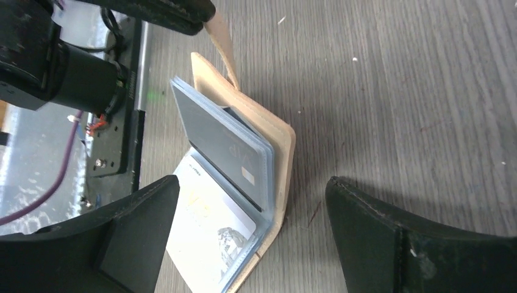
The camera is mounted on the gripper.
Aligning the TCP with the white card at (208, 232) requires a shift to the left.
The lateral offset of the holder at (284, 152) from the gripper fingertips is 1.6 centimeters right.
